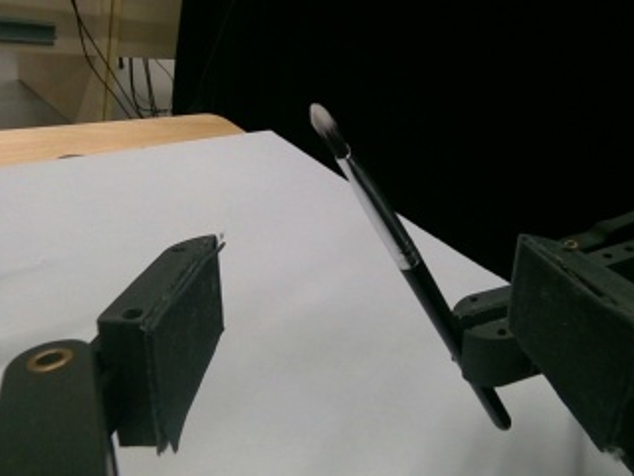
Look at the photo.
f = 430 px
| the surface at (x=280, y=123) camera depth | 155.2 centimeters |
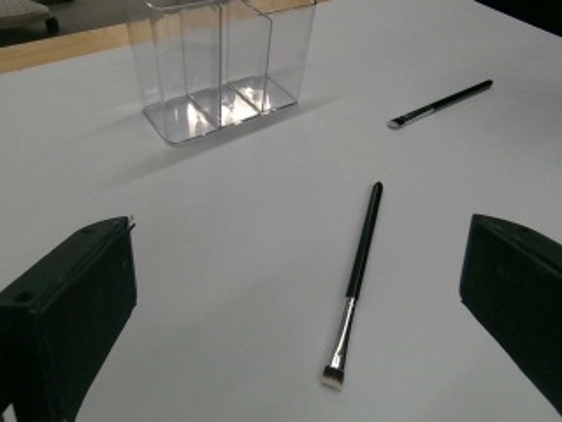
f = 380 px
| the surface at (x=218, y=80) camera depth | 26.8 centimeters |
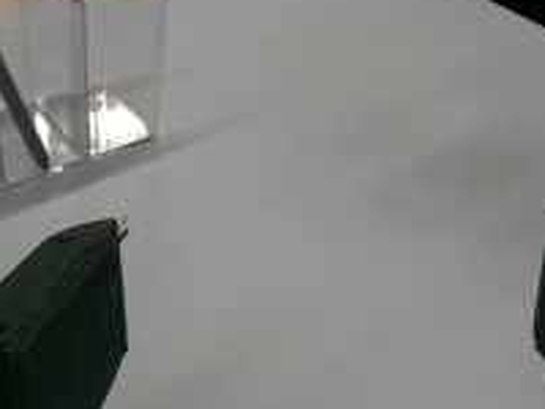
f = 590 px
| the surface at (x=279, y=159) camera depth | 32.0 centimeters |
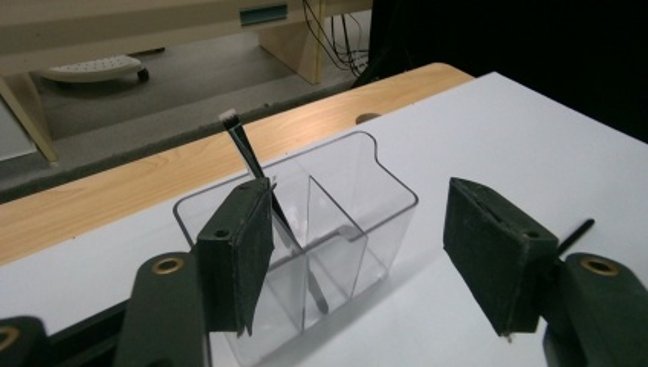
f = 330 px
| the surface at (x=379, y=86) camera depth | 52.2 centimeters |
